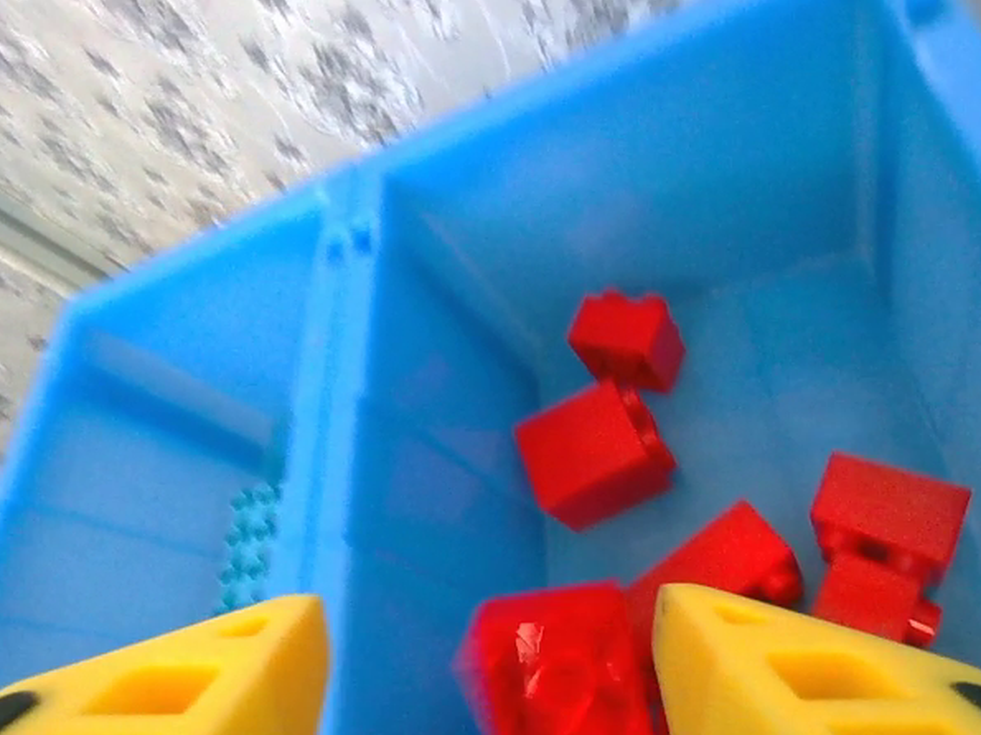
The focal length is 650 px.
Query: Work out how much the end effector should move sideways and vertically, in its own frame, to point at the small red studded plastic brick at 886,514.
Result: right 10.0 cm, down 2.8 cm
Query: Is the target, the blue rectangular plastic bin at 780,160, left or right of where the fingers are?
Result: right
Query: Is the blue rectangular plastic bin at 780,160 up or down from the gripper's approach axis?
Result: up
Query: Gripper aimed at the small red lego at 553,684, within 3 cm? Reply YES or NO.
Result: NO
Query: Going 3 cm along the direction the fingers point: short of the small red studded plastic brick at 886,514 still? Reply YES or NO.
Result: YES
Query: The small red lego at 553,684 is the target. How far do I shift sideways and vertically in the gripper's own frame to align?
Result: right 1.4 cm, down 4.6 cm
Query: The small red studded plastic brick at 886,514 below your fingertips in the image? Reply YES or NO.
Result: NO
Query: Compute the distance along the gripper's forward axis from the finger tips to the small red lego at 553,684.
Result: 2.7 cm
